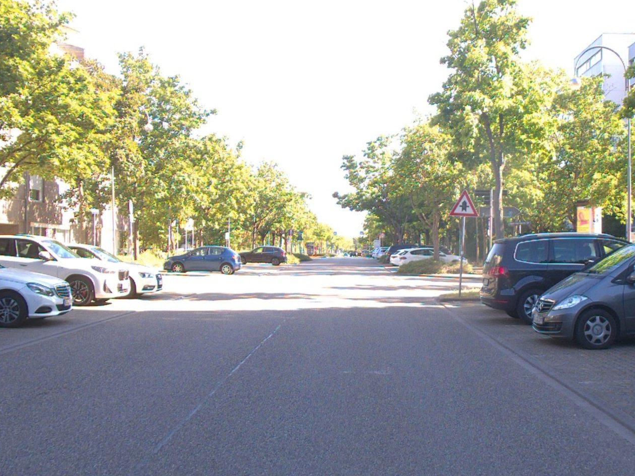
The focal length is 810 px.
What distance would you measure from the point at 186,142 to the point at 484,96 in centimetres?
2693

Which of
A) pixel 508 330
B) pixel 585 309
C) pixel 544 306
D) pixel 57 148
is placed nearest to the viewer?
pixel 585 309

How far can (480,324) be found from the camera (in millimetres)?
16245

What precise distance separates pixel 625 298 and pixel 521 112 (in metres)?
13.5

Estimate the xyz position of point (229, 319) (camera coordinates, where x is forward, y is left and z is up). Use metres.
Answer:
(17.19, 1.84, -1.64)

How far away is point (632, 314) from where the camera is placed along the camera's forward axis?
12.0 m

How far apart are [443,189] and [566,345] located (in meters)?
33.7

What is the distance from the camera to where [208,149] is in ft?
142

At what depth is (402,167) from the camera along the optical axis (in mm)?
46145

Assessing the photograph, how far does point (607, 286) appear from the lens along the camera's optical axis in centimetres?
1208

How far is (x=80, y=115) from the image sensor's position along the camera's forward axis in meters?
27.3

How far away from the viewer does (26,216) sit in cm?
4414

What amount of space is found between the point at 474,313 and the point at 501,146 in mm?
7840

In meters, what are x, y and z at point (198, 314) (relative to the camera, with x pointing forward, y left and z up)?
(18.56, 2.70, -1.65)

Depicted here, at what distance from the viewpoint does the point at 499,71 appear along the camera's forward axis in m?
25.1

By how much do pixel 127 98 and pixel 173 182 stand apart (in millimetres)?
8553

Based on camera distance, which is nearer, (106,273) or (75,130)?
(106,273)

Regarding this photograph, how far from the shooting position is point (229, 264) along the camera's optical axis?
138 ft

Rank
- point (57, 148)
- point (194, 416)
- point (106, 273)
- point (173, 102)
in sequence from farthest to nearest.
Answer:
point (173, 102)
point (57, 148)
point (106, 273)
point (194, 416)

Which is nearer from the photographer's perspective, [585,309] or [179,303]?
[585,309]

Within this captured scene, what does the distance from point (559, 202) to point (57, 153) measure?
111 ft

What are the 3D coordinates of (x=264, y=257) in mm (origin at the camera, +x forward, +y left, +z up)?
(66843, 4349, -1568)

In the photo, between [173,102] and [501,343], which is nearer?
[501,343]
